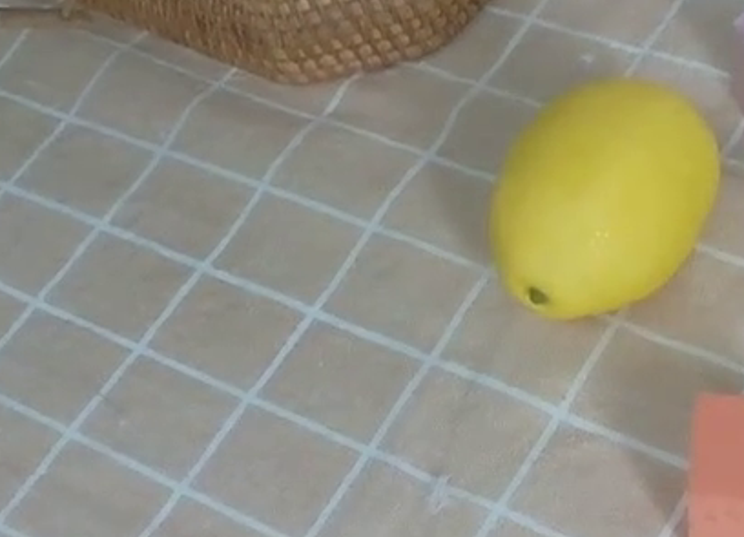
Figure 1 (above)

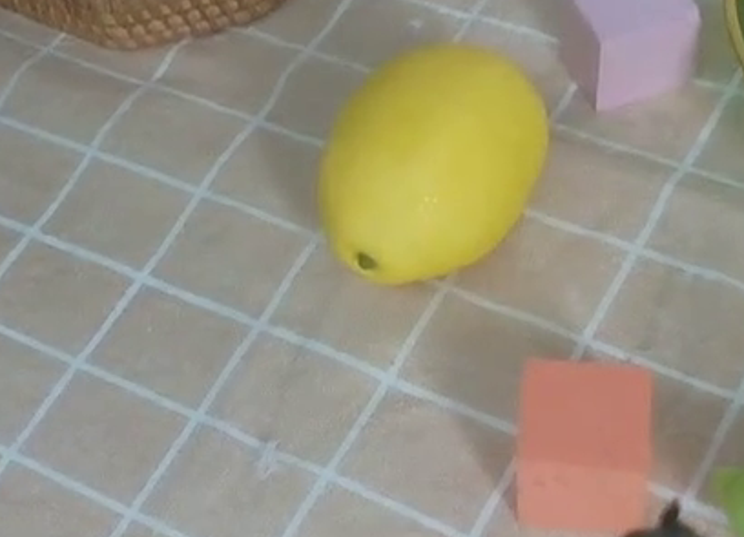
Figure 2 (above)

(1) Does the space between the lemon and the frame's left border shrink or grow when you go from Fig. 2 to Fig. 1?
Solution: Grow
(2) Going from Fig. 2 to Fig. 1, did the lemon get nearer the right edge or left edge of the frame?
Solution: Right edge
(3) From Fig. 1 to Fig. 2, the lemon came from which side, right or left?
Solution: Right
